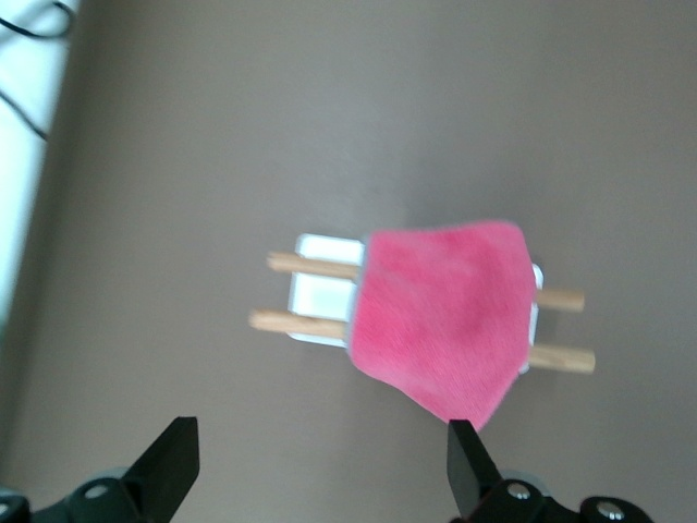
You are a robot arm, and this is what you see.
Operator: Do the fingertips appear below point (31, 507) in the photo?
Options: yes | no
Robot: no
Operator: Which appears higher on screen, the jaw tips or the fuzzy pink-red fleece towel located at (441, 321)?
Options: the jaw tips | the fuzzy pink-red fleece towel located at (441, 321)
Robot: the fuzzy pink-red fleece towel located at (441, 321)
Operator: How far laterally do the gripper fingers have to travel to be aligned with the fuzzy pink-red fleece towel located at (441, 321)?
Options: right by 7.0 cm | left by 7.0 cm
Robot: right by 7.0 cm
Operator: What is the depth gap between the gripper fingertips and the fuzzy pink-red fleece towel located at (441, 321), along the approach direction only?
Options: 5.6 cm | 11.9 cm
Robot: 11.9 cm
